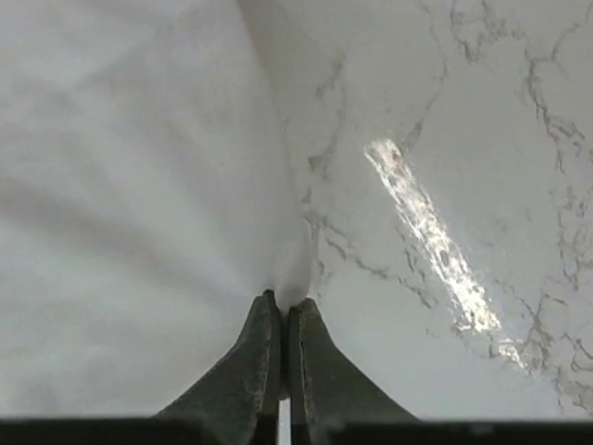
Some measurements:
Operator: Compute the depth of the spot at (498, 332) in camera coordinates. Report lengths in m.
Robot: The camera is 0.209 meters from the spot at (498, 332).
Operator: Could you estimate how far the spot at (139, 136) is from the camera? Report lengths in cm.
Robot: The depth is 19.8 centimeters.
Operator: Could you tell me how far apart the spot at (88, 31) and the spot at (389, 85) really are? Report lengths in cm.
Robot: Roughly 10.2 centimeters.
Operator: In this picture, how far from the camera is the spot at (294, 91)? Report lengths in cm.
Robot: The spot at (294, 91) sits about 19.6 centimeters away.
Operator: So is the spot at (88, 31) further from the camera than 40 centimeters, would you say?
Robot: No
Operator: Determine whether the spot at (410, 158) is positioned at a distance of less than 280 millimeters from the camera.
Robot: Yes
